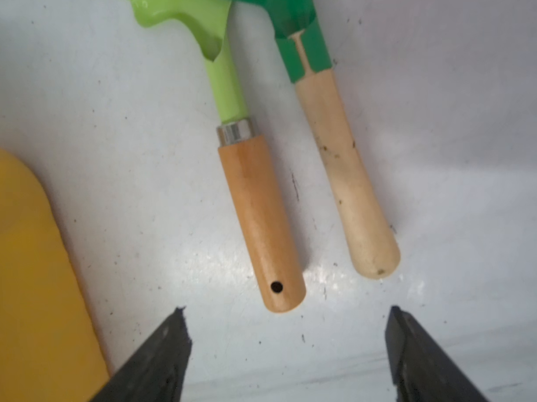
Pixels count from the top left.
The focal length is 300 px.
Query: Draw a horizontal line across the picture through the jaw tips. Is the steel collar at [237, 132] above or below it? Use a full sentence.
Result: The steel collar at [237, 132] appears above the jaw tips in the picture.
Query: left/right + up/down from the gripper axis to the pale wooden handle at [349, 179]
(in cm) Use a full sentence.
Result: The alignment correction needed for the pale wooden handle at [349, 179] in the gripper's own frame is 2.3 cm right and 2.6 cm up.
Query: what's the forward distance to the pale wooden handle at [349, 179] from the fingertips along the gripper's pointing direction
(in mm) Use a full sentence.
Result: The forward distance from the fingertips along the gripper's pointing direction to the pale wooden handle at [349, 179] is 45 mm.
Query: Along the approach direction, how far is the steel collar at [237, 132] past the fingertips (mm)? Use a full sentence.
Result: The axial distance from the jaws to the steel collar at [237, 132] is 57 mm.
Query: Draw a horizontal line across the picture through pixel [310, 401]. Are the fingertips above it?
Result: Yes.
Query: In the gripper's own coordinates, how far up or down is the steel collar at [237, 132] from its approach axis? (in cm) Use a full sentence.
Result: In the gripper's frame, the vertical correction needed to align with the steel collar at [237, 132] is 4.1 cm up.
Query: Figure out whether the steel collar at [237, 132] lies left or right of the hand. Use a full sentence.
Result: With respect to the fingers, the steel collar at [237, 132] is located on the left.
